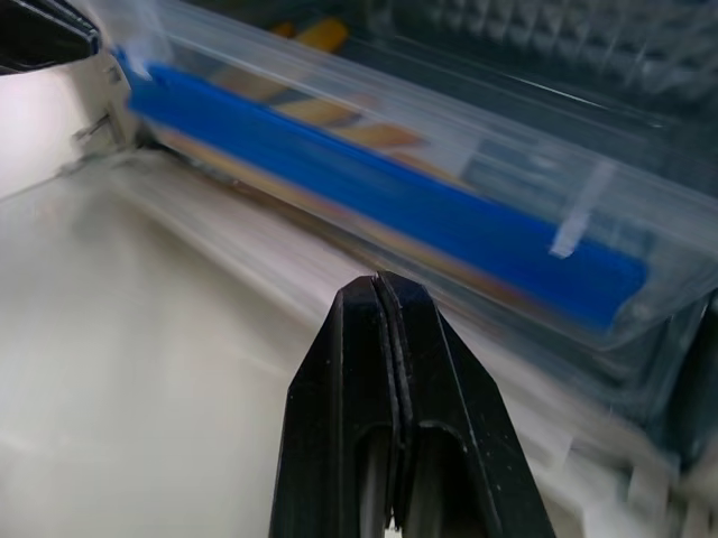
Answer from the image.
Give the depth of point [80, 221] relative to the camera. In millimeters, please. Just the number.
232
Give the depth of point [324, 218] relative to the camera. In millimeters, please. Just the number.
180
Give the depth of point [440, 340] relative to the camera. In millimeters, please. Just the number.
69
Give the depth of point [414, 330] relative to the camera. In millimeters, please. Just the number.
70
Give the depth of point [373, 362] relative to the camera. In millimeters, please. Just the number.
65
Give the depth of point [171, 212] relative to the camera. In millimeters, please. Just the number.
203
